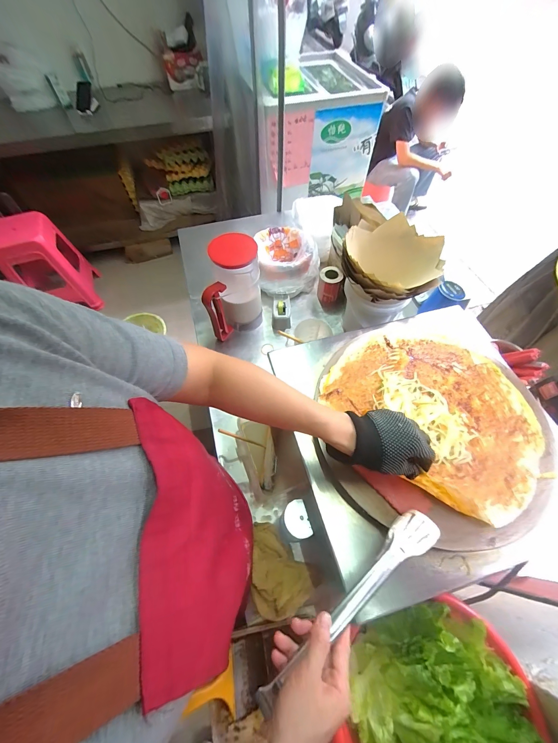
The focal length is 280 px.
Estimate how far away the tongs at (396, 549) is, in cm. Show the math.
Edge pixels: (429, 518), (256, 701)
True size ≈ 30.4 cm
Size in pixels = √((429 − 256)² + (701 − 518)²) = 252 px
Depth = focal length × true size ÷ size in pixels = 280 × 30.4 ÷ 252 = 33.8 cm
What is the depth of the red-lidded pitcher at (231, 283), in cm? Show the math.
Edge pixels: (217, 236), (224, 341)
True size ≈ 28.3 cm
Size in pixels = √((224 − 217)² + (341 − 236)²) = 105 px
Depth = focal length × true size ÷ size in pixels = 280 × 28.3 ÷ 105 = 75.5 cm
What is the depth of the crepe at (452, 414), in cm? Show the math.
Edge pixels: (348, 349), (527, 508)
True size ≈ 41.1 cm
Size in pixels = √((527 − 348)² + (508 − 349)²) = 239 px
Depth = focal length × true size ÷ size in pixels = 280 × 41.1 ÷ 239 = 48.2 cm
